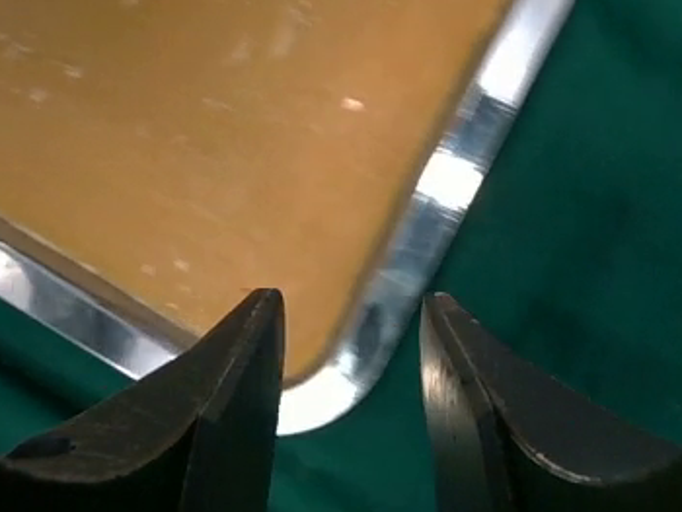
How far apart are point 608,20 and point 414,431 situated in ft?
0.426

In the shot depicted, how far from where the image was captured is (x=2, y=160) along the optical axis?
0.813 feet

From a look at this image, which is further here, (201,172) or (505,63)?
(201,172)

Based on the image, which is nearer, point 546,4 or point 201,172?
point 546,4

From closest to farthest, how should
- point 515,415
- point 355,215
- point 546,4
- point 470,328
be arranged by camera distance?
point 515,415, point 470,328, point 546,4, point 355,215

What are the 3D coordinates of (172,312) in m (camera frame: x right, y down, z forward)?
(-0.052, 0.017, 0.239)

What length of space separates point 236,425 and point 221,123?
0.150 m

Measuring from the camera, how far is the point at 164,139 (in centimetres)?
23.6

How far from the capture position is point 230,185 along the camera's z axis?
9.18 inches

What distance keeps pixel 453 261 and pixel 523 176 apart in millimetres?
32

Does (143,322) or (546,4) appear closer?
(546,4)

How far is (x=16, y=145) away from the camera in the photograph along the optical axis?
0.246m

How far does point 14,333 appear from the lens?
0.817 ft

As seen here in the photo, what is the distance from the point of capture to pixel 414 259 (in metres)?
0.217

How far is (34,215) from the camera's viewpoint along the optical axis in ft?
0.809

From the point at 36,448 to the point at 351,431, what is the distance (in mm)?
163

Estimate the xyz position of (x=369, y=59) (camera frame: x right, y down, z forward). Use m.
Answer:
(0.008, -0.058, 0.222)

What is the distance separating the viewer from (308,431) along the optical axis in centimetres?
23.4

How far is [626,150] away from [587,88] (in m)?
0.020

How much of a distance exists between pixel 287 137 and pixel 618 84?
0.096 metres

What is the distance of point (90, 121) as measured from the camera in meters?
0.241

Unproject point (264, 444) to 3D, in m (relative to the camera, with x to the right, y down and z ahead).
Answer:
(-0.012, 0.030, 0.124)

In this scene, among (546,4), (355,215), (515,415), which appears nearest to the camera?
(515,415)
